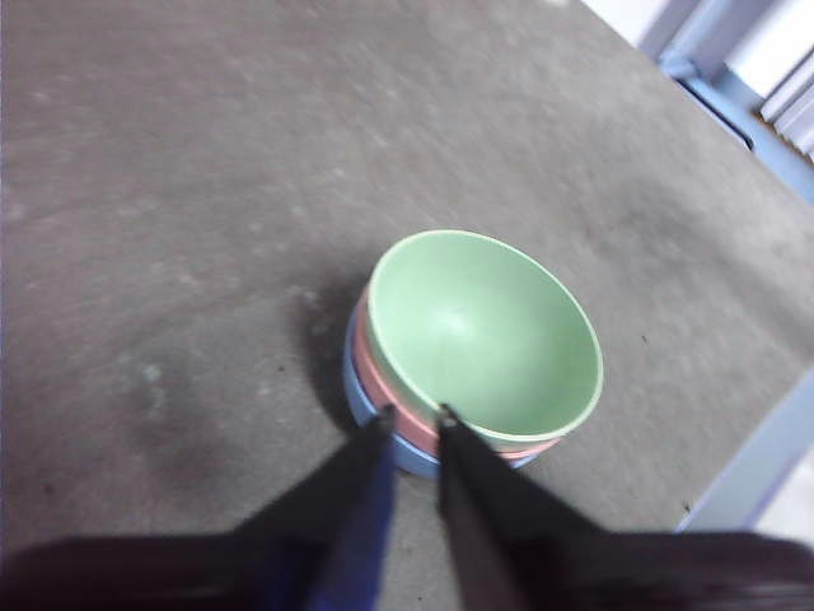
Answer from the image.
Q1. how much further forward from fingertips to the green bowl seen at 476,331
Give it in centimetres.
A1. 27.1 centimeters

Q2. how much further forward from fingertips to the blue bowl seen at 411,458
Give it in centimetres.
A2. 15.2 centimeters

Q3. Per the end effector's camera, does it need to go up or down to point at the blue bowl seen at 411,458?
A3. down

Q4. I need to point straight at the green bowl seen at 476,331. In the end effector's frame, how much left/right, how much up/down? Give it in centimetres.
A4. right by 4.3 centimeters / down by 9.2 centimeters

